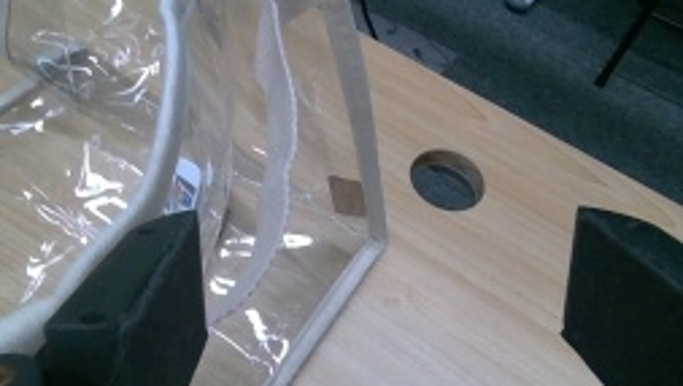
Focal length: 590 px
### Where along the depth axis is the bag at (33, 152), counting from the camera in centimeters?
34.2

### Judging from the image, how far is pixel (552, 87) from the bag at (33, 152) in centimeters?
134.1

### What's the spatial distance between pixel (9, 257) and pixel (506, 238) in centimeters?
28.1

